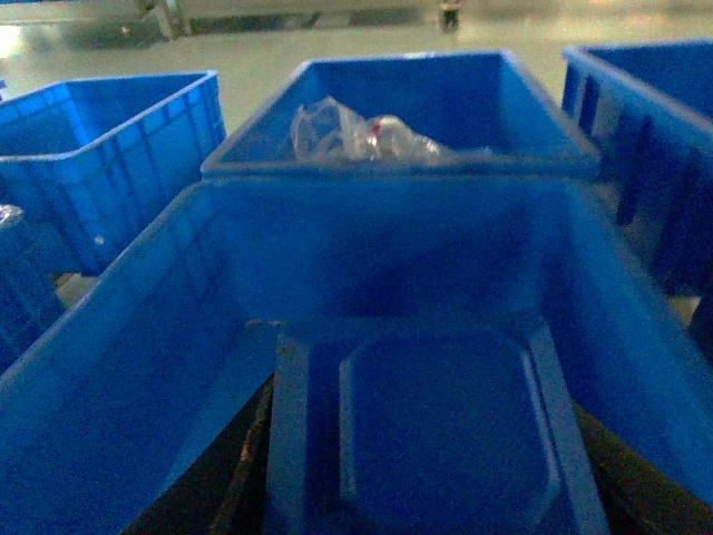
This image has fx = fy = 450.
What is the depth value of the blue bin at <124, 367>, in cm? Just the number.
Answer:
28.3
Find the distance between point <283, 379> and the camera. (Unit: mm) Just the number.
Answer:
70
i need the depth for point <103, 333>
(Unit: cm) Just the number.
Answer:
26.5
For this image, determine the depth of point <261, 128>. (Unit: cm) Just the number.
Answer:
53.0
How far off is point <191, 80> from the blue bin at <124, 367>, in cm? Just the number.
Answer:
68.7
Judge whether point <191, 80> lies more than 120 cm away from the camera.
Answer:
no
